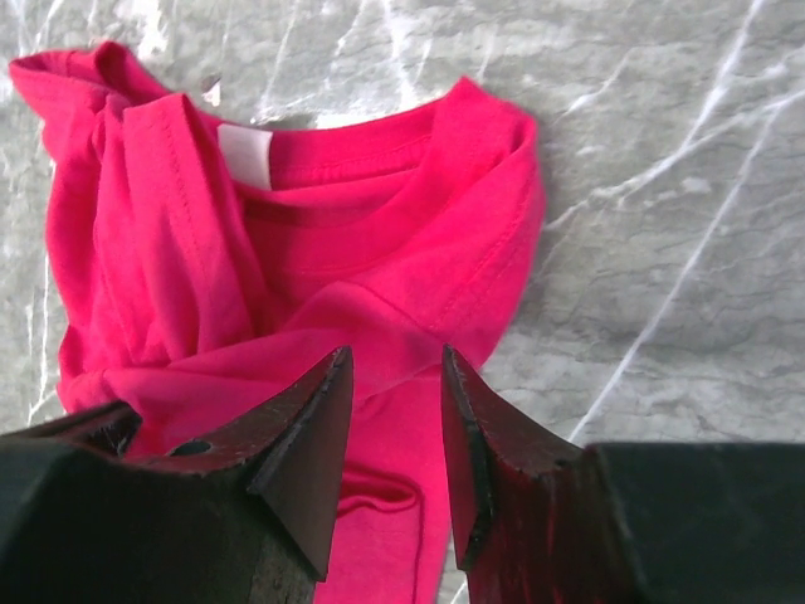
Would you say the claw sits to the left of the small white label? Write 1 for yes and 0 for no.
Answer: 0
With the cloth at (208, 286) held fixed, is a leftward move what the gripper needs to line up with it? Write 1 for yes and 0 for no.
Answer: 1
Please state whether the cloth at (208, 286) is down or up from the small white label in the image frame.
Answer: Down.
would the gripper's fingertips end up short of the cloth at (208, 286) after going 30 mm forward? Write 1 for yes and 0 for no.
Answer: 1
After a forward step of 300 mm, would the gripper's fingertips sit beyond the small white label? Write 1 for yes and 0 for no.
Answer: 1
